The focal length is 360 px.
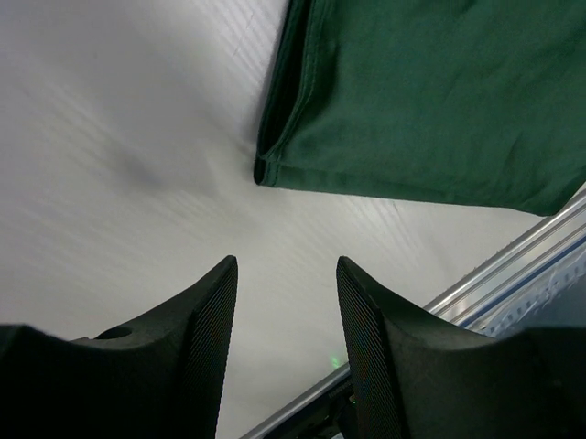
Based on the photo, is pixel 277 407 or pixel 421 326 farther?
pixel 277 407

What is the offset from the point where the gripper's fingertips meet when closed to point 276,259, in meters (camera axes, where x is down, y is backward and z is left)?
(0.003, -0.055, 0.006)

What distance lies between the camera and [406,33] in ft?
0.48

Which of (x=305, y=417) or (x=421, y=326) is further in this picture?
(x=305, y=417)

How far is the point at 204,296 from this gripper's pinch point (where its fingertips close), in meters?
0.05

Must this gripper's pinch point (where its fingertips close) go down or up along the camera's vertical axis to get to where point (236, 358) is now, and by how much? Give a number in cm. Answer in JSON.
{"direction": "down", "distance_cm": 7.7}

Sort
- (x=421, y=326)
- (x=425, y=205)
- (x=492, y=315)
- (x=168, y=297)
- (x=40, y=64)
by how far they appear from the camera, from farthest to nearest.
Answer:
(x=492, y=315) → (x=425, y=205) → (x=168, y=297) → (x=40, y=64) → (x=421, y=326)

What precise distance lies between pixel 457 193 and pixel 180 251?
159mm

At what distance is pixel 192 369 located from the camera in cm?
8.2

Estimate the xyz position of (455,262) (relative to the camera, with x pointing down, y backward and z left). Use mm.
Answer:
(31, -273, -123)

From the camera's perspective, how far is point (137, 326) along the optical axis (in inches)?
3.10

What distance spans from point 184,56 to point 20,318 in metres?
0.14

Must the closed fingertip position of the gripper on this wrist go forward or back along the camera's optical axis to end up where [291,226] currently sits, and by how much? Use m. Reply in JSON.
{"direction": "forward", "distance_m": 0.045}

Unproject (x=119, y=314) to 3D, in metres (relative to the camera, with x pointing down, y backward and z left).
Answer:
(0.049, -0.187, 0.091)

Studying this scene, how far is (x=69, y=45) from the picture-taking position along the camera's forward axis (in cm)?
11.5

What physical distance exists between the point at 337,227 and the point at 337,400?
19.3 cm

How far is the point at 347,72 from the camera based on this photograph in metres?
0.15

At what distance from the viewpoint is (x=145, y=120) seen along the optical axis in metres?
0.14

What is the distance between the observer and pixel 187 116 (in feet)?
0.47

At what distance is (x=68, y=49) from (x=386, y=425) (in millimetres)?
143

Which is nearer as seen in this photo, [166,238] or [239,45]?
[239,45]

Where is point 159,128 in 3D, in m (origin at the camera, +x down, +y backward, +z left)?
(-0.037, -0.140, 0.053)

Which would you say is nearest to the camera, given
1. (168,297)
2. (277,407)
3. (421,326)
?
(421,326)

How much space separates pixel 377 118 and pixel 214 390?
13.2 cm

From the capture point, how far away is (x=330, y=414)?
33.0 cm

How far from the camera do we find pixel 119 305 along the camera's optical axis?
0.604 ft

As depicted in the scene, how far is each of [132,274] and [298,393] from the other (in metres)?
0.20
